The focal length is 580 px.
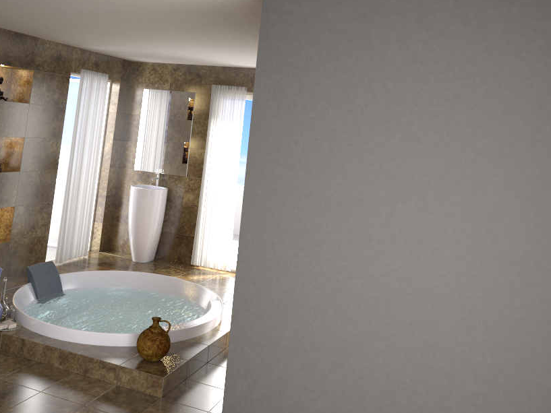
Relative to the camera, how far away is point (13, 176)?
19.9ft

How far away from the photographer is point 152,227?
733 cm

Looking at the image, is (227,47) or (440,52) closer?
(440,52)

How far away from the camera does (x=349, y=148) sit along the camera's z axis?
2918 mm

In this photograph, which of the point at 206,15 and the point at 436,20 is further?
the point at 206,15

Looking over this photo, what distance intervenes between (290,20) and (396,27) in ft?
1.84

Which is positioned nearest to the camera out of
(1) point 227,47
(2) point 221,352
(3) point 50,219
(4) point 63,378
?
(4) point 63,378

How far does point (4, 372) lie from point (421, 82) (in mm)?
3316

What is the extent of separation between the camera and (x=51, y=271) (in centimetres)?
567

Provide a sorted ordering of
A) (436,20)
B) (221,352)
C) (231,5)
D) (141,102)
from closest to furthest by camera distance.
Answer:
(436,20) → (231,5) → (221,352) → (141,102)

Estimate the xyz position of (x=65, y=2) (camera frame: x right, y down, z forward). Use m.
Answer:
(-1.46, -1.38, 3.81)

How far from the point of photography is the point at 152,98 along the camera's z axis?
7560 millimetres

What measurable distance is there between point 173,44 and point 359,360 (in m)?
3.63

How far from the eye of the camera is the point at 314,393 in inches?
122

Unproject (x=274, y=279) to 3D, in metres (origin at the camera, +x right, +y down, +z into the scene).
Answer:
(-0.01, 0.35, 3.11)

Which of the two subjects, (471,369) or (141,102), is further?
(141,102)

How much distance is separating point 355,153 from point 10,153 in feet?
15.0

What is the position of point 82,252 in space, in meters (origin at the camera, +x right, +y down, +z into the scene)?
(-2.33, 0.54, 7.34)

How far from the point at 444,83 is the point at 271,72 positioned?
877 mm

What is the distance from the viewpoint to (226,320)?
17.4 feet

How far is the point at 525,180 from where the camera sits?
267 cm

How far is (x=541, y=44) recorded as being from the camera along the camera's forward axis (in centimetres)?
258

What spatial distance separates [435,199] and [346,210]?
43cm
